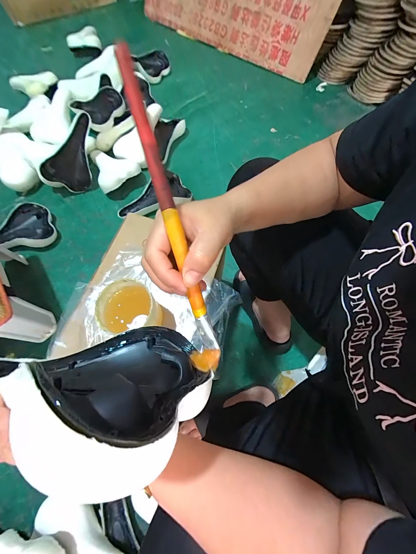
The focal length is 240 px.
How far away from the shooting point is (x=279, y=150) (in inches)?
40.15

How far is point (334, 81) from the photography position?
3.724 ft

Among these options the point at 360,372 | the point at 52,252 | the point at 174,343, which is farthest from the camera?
the point at 52,252

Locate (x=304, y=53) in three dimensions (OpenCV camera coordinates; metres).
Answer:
(0.454, -1.051, 1.111)

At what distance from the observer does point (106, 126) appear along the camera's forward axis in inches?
33.36

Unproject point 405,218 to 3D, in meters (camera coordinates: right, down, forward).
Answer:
(0.167, -0.050, 0.200)

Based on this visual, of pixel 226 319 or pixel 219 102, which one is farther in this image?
pixel 219 102

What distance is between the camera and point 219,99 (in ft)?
3.798

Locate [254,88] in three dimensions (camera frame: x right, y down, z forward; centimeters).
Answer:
(23.4, -95.9, 120.4)

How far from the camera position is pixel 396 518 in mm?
172

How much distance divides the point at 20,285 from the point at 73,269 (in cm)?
19.9

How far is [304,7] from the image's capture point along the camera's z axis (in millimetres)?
1036

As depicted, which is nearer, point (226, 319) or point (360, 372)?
point (360, 372)

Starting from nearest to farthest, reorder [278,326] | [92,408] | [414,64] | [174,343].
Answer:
[92,408], [174,343], [278,326], [414,64]

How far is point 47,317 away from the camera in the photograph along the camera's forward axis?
673mm

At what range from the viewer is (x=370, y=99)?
1.055 metres

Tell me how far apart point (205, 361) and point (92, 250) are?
69.1cm

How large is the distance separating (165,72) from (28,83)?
1.973 ft

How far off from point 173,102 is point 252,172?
3.102 ft

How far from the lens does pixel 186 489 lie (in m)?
0.201

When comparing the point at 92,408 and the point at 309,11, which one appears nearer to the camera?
the point at 92,408

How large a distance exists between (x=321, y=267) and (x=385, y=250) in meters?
0.163

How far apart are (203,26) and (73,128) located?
3.758 feet
